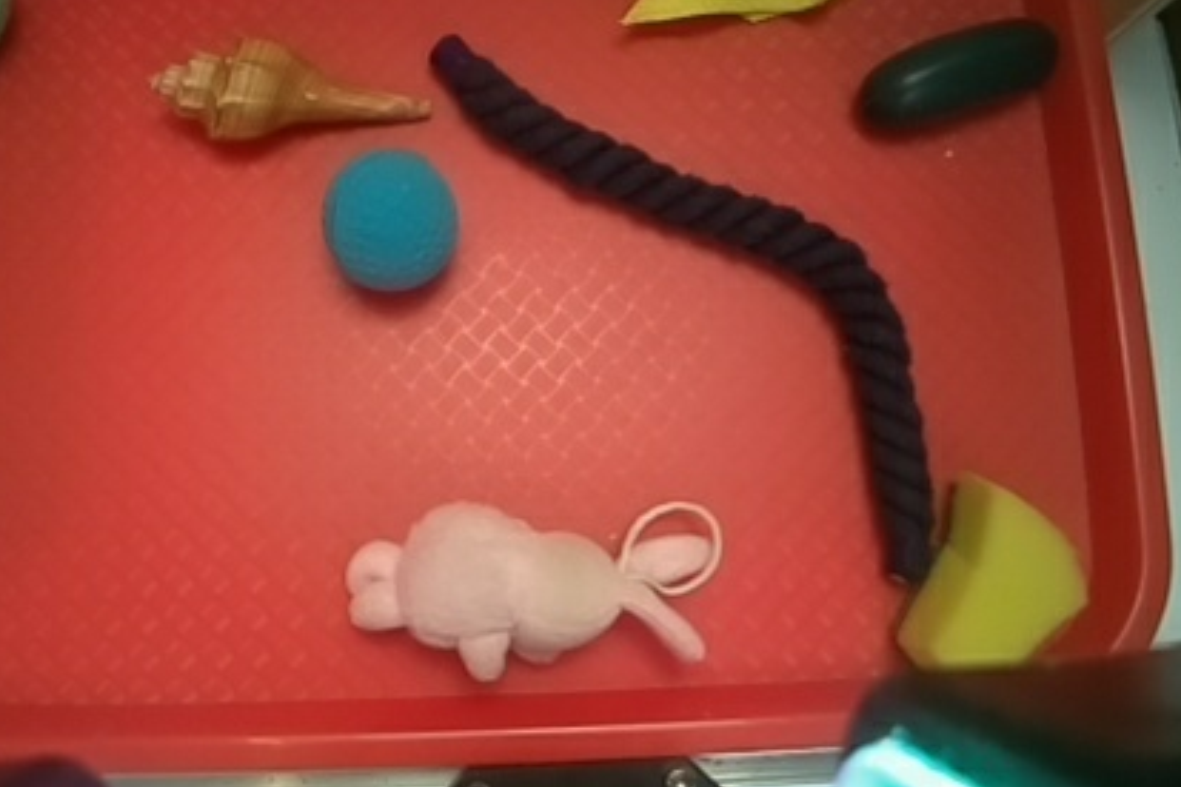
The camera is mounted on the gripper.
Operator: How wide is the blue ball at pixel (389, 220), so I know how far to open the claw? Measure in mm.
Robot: About 40 millimeters across.
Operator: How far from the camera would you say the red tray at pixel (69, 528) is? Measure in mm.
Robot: The red tray at pixel (69, 528) sits about 291 millimeters away.
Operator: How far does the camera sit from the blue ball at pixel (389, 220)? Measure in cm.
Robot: The depth is 27.6 centimeters.
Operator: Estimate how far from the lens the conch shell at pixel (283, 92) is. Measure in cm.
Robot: Somewhere near 28.5 centimeters.
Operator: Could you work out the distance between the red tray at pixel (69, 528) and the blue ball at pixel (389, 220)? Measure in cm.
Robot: Roughly 13.8 centimeters in a straight line.
